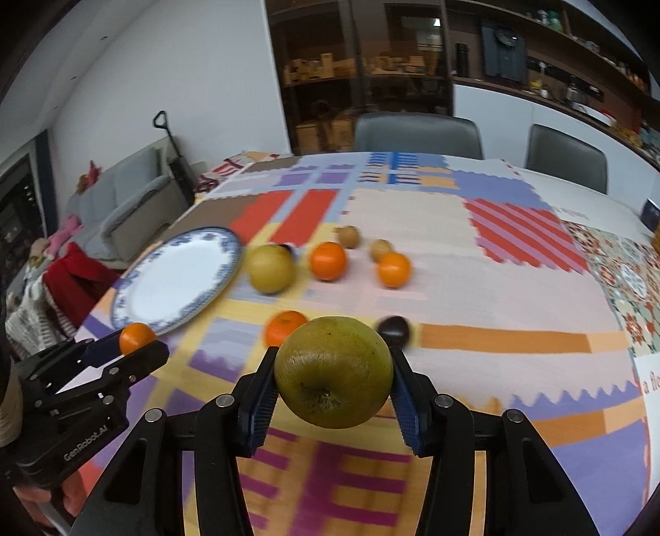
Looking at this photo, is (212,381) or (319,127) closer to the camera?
(212,381)

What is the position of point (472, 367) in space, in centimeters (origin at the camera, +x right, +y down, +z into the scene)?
(10.8, 6.5, 17.0)

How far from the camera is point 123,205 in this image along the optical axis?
124.7 cm

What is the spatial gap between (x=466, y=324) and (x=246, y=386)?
0.189m

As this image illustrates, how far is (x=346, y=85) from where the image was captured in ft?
3.290

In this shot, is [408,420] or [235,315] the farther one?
[235,315]

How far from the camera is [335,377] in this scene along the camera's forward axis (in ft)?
0.279

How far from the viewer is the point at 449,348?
0.187 m

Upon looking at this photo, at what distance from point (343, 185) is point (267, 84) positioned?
137.2 cm

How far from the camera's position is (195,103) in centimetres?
129.4

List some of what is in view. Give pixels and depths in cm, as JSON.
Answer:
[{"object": "large green pear-like fruit", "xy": [333, 377], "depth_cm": 8.5}, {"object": "sofa", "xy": [132, 210], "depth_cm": 132.3}]

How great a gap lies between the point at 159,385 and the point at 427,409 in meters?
0.234

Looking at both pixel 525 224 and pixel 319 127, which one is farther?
pixel 319 127

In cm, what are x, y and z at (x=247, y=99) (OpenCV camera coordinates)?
(-56.5, -120.7, 126.9)

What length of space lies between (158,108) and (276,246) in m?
2.234

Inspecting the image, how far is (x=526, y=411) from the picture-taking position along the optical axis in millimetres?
133

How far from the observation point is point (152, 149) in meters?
1.501

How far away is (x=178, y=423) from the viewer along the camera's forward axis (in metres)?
0.062
